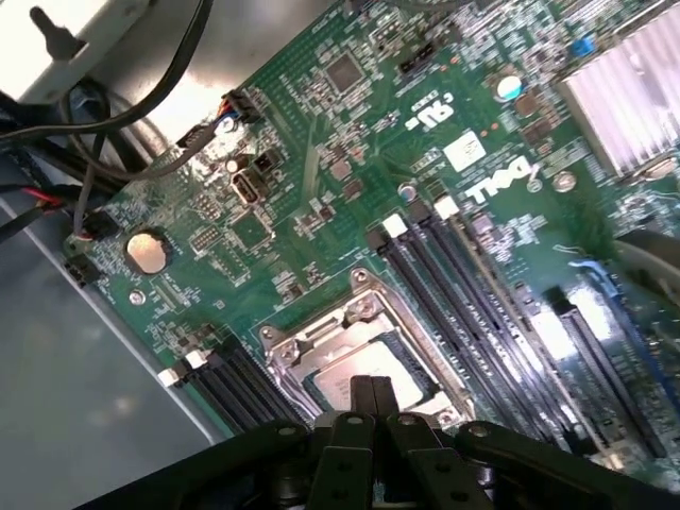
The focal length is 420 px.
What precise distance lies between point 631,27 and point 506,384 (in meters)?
0.153

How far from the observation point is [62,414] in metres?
0.236

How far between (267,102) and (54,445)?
0.235 metres

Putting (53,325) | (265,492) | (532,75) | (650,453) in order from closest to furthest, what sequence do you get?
(265,492) < (532,75) < (650,453) < (53,325)

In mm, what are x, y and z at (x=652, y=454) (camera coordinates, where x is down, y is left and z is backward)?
(90, -145, -192)

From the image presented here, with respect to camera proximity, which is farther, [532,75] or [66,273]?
[66,273]

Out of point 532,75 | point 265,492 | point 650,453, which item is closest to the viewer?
point 265,492

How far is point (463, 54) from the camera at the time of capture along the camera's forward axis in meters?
0.159

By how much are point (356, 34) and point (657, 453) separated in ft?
0.746

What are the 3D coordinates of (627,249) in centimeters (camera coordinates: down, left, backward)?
(-0.4, -9.8, -14.2)

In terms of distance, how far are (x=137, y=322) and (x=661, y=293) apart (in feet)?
0.751

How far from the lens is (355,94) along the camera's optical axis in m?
0.169

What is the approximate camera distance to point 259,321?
0.209 m

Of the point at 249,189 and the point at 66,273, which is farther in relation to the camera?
the point at 66,273

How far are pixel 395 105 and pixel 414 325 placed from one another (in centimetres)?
9.7

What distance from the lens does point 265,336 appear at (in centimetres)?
21.1

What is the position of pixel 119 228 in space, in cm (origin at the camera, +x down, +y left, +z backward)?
(-1.5, 10.8, -20.3)

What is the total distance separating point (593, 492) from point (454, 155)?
0.128 metres

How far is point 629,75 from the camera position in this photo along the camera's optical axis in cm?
14.6

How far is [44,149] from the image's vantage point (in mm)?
198

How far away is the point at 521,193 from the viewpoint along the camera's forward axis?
0.566ft

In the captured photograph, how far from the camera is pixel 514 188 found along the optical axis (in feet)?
0.564

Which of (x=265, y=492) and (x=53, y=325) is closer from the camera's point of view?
(x=265, y=492)
